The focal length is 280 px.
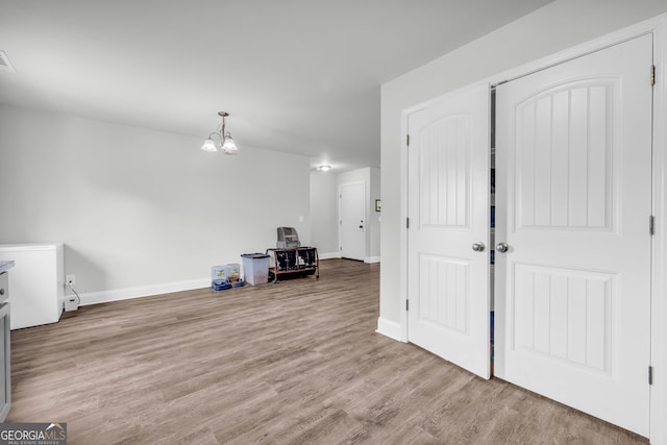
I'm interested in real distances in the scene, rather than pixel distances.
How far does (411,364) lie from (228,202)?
3949mm

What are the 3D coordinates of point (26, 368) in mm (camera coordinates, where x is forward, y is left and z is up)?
(2084, 2272, -1080)

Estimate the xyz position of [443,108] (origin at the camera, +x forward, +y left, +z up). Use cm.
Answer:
(219, -86, 89)

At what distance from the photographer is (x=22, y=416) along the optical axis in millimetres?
1561

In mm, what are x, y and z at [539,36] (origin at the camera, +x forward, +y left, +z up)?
(1738, -1271, 1146)

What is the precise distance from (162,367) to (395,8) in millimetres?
2971

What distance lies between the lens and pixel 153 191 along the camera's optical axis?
13.7 ft

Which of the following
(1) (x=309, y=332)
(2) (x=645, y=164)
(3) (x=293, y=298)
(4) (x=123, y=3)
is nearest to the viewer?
(2) (x=645, y=164)

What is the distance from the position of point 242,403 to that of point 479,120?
2.39 meters

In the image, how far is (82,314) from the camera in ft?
11.0

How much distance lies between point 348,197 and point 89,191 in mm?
5478

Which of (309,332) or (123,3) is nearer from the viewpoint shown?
(123,3)

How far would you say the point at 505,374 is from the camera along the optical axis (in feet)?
6.16

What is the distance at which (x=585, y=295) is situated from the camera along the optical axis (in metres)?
1.55

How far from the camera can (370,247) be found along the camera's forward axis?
728cm

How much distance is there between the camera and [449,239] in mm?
2150

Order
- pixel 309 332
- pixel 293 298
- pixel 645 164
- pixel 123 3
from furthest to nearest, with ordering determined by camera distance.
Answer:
pixel 293 298 > pixel 309 332 > pixel 123 3 > pixel 645 164

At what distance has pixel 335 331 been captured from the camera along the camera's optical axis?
2746 millimetres

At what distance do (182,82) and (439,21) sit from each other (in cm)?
232

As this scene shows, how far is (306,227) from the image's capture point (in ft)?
19.8

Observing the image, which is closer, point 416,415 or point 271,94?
point 416,415

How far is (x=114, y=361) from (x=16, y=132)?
3128 mm

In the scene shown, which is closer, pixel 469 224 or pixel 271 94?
pixel 469 224
